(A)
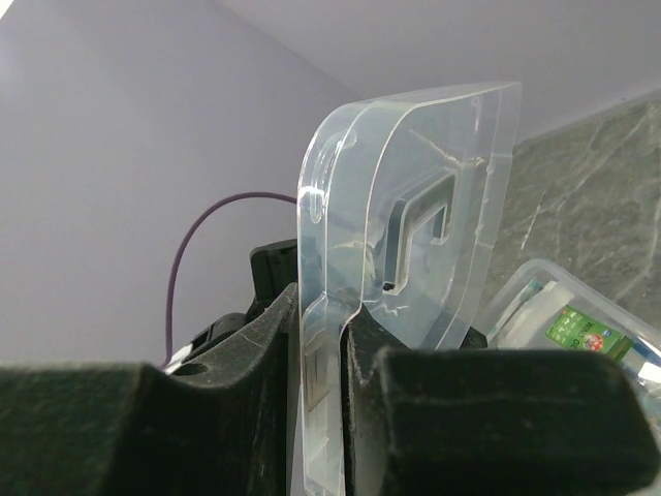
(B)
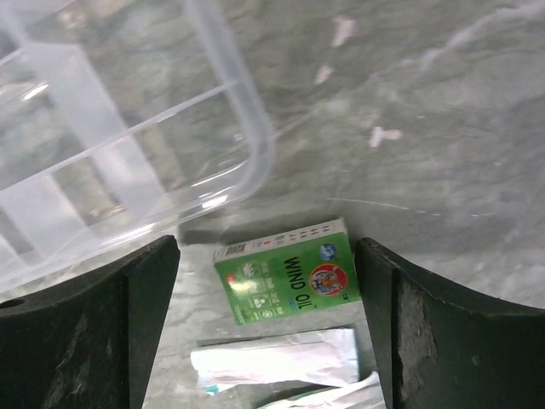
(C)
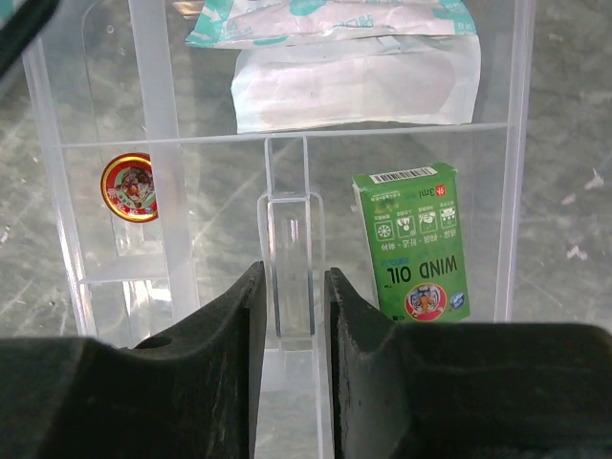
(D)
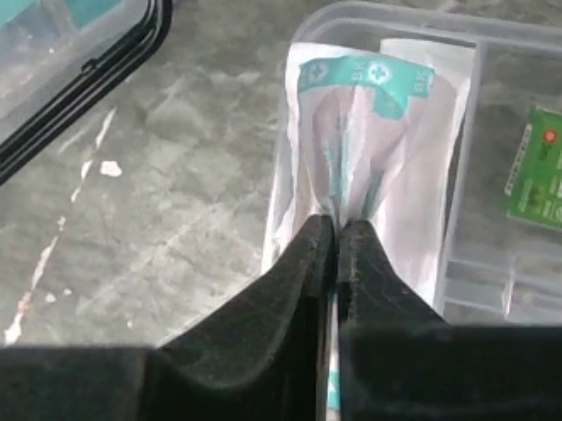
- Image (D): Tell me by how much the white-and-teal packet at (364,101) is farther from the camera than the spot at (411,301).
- The additional distance from the camera to the white-and-teal packet at (364,101), beyond the spot at (411,301), is 68 mm.
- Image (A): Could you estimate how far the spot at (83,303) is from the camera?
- Along the camera's viewing axis, the spot at (83,303) is 679 mm out.
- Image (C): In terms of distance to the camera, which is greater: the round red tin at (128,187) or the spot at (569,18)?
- Between the round red tin at (128,187) and the spot at (569,18), the greater distance from the camera belongs to the spot at (569,18).
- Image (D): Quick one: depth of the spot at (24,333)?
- The depth at the spot at (24,333) is 289 mm.
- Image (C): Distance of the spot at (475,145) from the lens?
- The spot at (475,145) has a depth from the camera of 197 mm.
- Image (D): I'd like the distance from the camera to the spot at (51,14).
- The spot at (51,14) lies at roughly 226 mm from the camera.
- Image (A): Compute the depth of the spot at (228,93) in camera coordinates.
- The spot at (228,93) has a depth from the camera of 790 mm.
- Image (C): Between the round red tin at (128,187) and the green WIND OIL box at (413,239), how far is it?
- The green WIND OIL box at (413,239) and the round red tin at (128,187) are 105 mm apart.
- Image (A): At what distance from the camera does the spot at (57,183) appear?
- The depth at the spot at (57,183) is 679 mm.
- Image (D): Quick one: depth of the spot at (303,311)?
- In camera coordinates, the spot at (303,311) has a depth of 92 mm.
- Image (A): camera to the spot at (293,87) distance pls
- From where the picture was taken, the spot at (293,87) is about 837 mm away.
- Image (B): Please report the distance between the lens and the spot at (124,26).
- The camera is separated from the spot at (124,26) by 121 mm.
